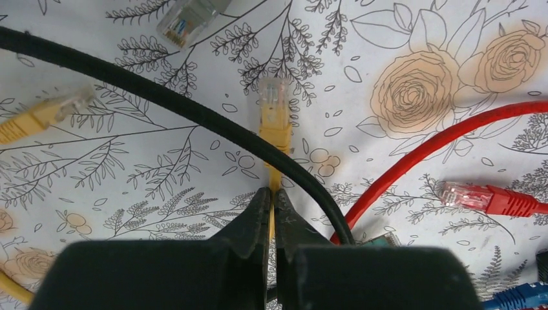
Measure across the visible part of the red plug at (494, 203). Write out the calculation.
True size ≈ 1.4 cm
Edges: (492, 214), (498, 187)
Apparent size = √((498 - 492)² + (214 - 187)²) = 28 px
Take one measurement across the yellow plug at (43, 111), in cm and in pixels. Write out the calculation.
True size ≈ 1.1 cm
Edges: (39, 103), (50, 124)
Apparent size = √((50 - 39)² + (124 - 103)²) = 24 px
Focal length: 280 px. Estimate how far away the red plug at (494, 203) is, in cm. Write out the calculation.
Depth = focal length × true size / apparent size = 280 × 1.4 / 28 = 14.0 cm
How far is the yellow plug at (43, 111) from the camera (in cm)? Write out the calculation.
Depth = focal length × true size / apparent size = 280 × 1.1 / 24 = 12.8 cm
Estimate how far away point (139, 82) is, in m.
0.086
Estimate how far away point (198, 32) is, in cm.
10.4
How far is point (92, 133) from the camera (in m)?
0.132
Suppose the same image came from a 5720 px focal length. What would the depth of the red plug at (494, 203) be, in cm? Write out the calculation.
Depth = focal length × true size / apparent size = 5720 × 1.4 / 28 = 286.0 cm
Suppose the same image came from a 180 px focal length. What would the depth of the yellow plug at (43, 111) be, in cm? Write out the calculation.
Depth = focal length × true size / apparent size = 180 × 1.1 / 24 = 8.3 cm
